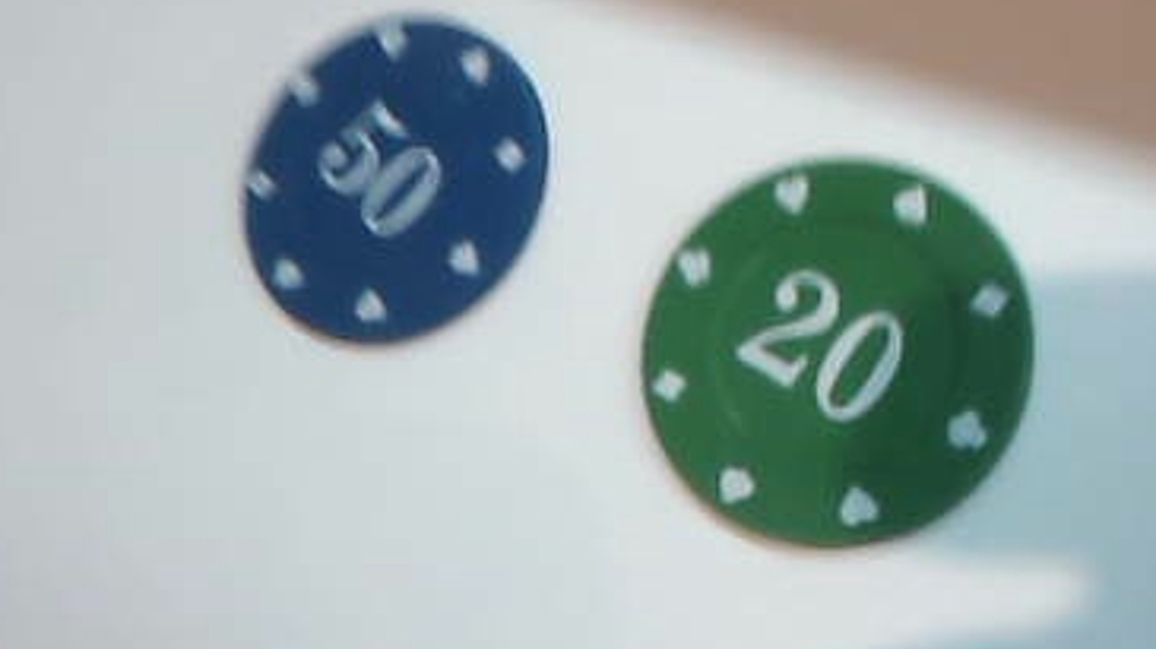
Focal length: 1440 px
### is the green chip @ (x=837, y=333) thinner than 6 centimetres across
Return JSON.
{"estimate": true}

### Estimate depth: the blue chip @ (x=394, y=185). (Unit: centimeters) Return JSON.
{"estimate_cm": 16}

